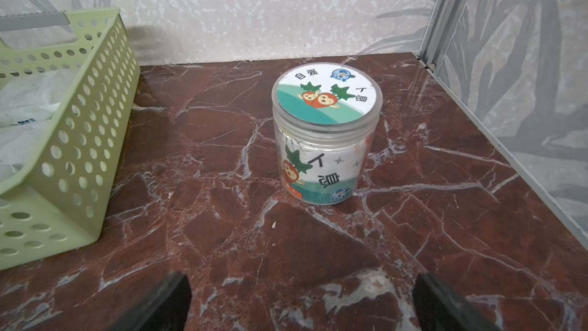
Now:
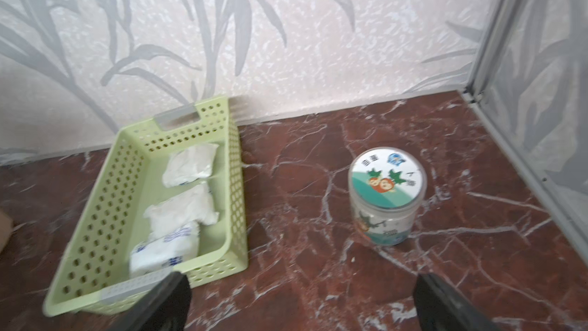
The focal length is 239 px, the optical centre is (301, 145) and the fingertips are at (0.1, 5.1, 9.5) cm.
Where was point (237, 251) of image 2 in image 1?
[68, 204]
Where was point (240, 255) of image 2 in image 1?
[78, 214]
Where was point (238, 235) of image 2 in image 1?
[82, 185]
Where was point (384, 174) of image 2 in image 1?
[325, 89]
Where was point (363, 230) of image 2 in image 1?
[292, 180]
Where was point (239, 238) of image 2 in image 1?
[82, 189]
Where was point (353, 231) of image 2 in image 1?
[279, 189]
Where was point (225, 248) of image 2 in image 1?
[5, 180]
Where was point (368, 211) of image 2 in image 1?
[298, 137]
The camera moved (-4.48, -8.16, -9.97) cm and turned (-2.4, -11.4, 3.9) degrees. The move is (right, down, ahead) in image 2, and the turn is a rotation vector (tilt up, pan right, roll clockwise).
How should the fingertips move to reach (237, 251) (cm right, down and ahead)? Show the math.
Same point in image 1: (68, 204)
Lens distortion: small
Without the rotation = (68, 204) rotated by (2.4, 11.4, -3.9) degrees = (151, 197)
Shift in x = 151 - 237 = -86 px
Pixels from centre = 151 - 301 = -150 px
Depth = (focal length * move right - pixels from centre * move ahead) / shift = (239 * (-4.48) - (-150) * (-9.97)) / (-86) = (-1070.72 - 1495.5) / (-86) = -2566.22 / (-86) = 29.8 cm
Right of the camera ~ -8.0 cm
Down from the camera ~ 12.3 cm
From the fingertips = (right, down, depth) - fingertips = (-8.0, 12.3, 29.8) - (0.1, 5.1, 9.5) = (-8.1, 7.2, 20.3) cm
Is that point where the fingertips would close? no
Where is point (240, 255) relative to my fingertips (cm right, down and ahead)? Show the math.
Same point in image 1: (78, 214)
Lens distortion: small
Without the rotation = (78, 214) rotated by (2.4, 11.4, -3.9) degrees = (159, 206)
Shift in x = 159 - 240 = -81 px
Pixels from centre = 159 - 301 = -142 px
Depth = (focal length * move right - pixels from centre * move ahead) / shift = (239 * (-4.48) - (-142) * (-9.97)) / (-81) = (-1070.72 - 1415.74) / (-81) = -2486.46 / (-81) = 30.7 cm
Right of the camera ~ -7.8 cm
Down from the camera ~ 13.1 cm
From the fingertips = (right, down, depth) - fingertips = (-7.8, 13.1, 30.7) - (0.1, 5.1, 9.5) = (-7.9, 8.0, 21.2) cm
Is that point where the fingertips would close? no
